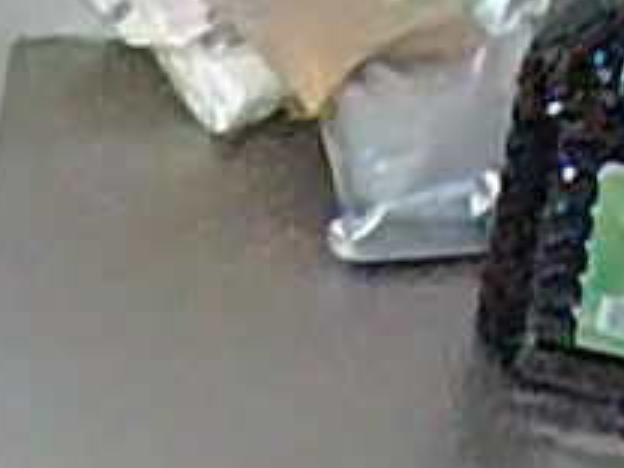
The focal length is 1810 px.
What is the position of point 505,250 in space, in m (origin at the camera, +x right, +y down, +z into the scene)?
(0.107, 0.009, 1.016)

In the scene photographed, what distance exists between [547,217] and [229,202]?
0.28 meters

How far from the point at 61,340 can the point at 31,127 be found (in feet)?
0.49

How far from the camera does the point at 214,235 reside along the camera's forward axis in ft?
3.85

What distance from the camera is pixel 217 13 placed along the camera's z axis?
115.7 centimetres

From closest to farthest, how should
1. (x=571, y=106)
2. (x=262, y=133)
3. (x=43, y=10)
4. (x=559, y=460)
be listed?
1. (x=571, y=106)
2. (x=559, y=460)
3. (x=262, y=133)
4. (x=43, y=10)

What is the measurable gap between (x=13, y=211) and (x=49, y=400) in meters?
0.13

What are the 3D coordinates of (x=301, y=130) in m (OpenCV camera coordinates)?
(-0.007, -0.064, 1.120)

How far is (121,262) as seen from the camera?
3.935 feet

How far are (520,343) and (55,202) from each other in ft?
1.17

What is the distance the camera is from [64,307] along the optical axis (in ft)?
3.95

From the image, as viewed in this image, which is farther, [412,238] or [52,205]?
[52,205]

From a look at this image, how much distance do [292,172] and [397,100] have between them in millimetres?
88

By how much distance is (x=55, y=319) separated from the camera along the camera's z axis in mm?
1207

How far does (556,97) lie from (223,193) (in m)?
0.31

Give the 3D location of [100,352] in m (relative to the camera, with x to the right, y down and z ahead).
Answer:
(-0.142, 0.080, 1.216)

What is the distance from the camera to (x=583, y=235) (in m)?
0.90

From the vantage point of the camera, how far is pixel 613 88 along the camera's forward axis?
2.964ft

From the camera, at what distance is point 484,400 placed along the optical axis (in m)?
1.02

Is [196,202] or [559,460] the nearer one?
[559,460]

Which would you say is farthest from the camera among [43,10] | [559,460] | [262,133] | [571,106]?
[43,10]

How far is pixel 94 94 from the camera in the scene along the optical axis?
44.72 inches
